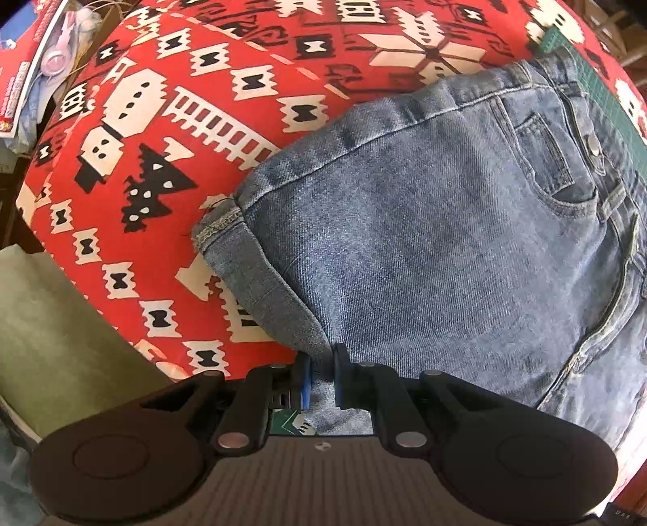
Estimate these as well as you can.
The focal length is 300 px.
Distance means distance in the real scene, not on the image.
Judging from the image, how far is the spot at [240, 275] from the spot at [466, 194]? about 141 mm
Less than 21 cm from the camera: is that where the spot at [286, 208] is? yes
